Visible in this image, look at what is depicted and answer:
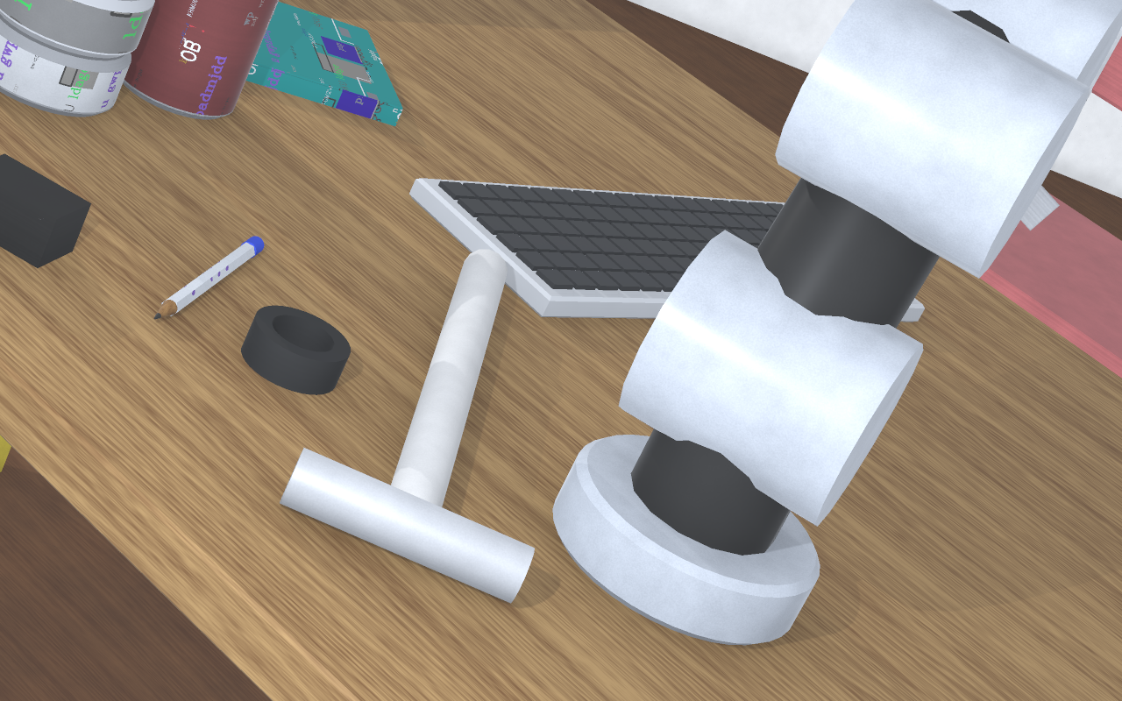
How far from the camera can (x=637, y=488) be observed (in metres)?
1.17

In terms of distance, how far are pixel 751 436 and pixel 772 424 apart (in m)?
0.01

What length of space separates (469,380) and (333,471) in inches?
6.20

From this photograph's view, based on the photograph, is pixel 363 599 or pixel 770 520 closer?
pixel 363 599

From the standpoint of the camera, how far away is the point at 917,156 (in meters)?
1.08

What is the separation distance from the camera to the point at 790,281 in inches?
44.34

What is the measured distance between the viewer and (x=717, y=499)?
1.14 m

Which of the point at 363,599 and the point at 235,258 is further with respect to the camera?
the point at 235,258

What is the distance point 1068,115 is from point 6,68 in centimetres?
57.6

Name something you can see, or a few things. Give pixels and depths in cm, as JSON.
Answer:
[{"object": "hammer", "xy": [427, 460], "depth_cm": 112.8}]

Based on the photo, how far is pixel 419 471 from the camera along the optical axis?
111.6cm

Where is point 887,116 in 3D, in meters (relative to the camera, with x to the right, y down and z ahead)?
(0.141, -0.101, 1.084)

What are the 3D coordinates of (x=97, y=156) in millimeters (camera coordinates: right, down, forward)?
(-246, -103, 1328)

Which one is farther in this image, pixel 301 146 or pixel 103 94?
pixel 301 146

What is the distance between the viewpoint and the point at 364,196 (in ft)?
4.71

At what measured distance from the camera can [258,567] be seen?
40.87 inches

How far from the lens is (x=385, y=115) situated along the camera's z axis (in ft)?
5.09

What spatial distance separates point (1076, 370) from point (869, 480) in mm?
371
